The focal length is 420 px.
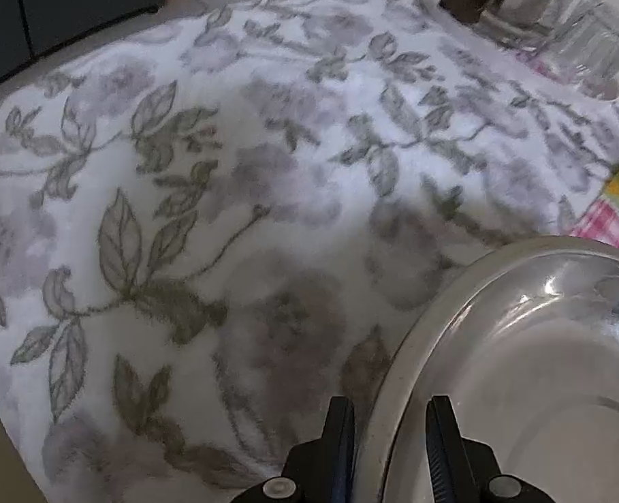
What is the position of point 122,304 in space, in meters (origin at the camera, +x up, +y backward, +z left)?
(-0.022, -0.179, 0.087)

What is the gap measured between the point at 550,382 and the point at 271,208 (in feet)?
0.519

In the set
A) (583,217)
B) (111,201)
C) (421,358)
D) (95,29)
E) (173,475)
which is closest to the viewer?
(421,358)

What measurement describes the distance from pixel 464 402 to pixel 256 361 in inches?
3.47

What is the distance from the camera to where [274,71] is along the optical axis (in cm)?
28.0

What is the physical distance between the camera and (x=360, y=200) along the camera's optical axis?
0.229 m

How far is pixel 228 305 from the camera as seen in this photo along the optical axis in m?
0.186

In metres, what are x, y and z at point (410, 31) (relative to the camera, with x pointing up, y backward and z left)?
(0.212, -0.351, -0.086)

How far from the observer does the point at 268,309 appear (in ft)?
0.617

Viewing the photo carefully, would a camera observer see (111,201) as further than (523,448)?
Yes

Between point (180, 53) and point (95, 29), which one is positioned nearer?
point (180, 53)

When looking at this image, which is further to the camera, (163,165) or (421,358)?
(163,165)

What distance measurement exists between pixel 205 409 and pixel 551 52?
17.52 inches

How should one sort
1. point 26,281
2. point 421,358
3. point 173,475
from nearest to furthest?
point 421,358 < point 173,475 < point 26,281

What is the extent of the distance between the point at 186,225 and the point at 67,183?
0.082m

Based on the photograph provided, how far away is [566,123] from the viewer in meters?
0.326

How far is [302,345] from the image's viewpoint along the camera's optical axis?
0.181 metres

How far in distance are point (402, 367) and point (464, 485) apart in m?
0.044

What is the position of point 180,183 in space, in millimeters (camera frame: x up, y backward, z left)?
(38, -218, 71)

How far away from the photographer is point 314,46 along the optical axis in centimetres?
30.6

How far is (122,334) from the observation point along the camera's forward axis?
17.2 centimetres

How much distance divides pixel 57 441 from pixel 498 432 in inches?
7.20

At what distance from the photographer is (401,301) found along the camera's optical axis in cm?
20.0
